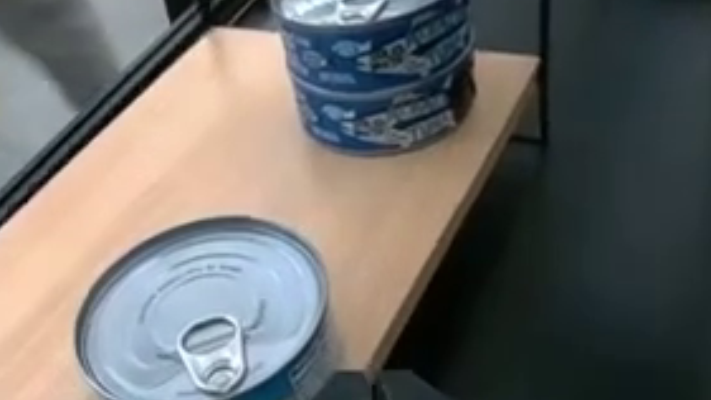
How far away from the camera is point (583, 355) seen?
32.4 cm

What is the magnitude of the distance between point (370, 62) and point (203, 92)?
129mm

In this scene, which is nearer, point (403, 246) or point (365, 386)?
point (365, 386)

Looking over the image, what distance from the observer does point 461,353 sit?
33.4cm

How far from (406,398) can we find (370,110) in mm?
266

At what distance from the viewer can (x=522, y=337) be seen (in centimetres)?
33.5

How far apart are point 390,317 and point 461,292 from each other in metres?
0.075

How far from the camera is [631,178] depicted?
40.2cm

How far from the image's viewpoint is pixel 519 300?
13.84 inches

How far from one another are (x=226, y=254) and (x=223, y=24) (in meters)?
0.333

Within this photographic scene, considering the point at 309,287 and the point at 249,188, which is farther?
the point at 249,188

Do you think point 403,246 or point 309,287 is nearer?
point 309,287

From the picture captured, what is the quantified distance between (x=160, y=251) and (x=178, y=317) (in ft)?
0.113

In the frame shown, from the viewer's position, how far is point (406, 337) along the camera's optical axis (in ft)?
1.130

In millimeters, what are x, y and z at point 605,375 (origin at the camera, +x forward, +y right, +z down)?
(316, 95, 67)

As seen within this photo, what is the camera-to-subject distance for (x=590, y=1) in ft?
1.755

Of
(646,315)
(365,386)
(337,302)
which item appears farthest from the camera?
(646,315)

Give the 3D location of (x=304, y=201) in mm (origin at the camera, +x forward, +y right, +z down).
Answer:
(351, -22, 1)

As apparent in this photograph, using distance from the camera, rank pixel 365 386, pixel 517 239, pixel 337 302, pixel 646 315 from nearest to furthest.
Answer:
pixel 365 386
pixel 337 302
pixel 646 315
pixel 517 239

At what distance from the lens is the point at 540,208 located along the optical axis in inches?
15.50

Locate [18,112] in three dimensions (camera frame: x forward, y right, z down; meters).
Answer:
(2.280, -0.955, -0.247)

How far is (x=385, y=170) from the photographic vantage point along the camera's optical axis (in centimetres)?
35.8

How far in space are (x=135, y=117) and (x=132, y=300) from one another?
0.177 metres
